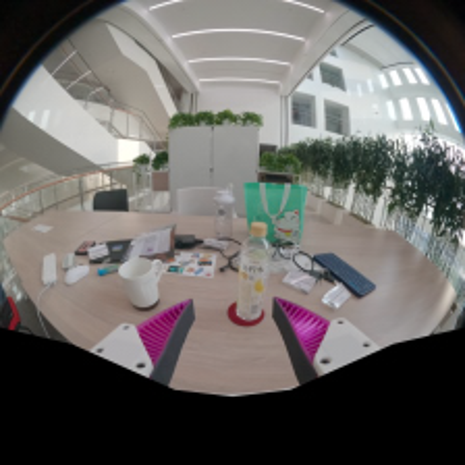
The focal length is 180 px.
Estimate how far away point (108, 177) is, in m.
3.766
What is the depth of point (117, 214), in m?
1.097
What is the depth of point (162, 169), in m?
3.182
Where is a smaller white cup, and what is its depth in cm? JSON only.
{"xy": [142, 277], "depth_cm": 34.5}
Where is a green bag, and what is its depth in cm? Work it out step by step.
Location: (281, 206)
Opposite edges: (248, 212), (304, 212)
Size in pixels = 304 − 248 = 56 px
True size ≈ 23.7 cm
Depth = focal length × true size ÷ size in pixels = 180 × 23.7 ÷ 56 = 76.2 cm
